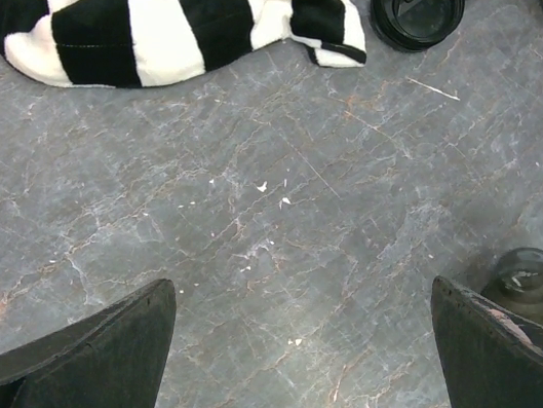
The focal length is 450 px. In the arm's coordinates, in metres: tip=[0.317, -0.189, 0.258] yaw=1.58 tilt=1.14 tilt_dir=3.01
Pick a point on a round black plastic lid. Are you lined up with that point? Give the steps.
Round black plastic lid: pixel (416, 10)
Where the gripper would land if lowered vertically: (221, 319)
Offset right in the image ≈ 0.192 m
Offset up in the image ≈ 0.325 m
Image right, in the arm's axes = (cos(yaw), sin(yaw)) = (cos(1.58), sin(1.58)) = (-0.009, 1.000)
Image up, in the arm's axes = (-sin(yaw), cos(yaw)) = (-1.000, -0.009)
Move = offset right × image right + offset up × image up = 0.192 × (-0.009, 1.000) + 0.325 × (-1.000, -0.009) = (-0.327, 0.189) m
New position = tip + move = (0.317, -0.189) + (-0.327, 0.189) = (-0.010, 0.000) m
Distance to move = √((-0.327)² + 0.189²) = 0.378 m
Lined up (within 0.02 m)? 0.378 ≥ 0.02, so no
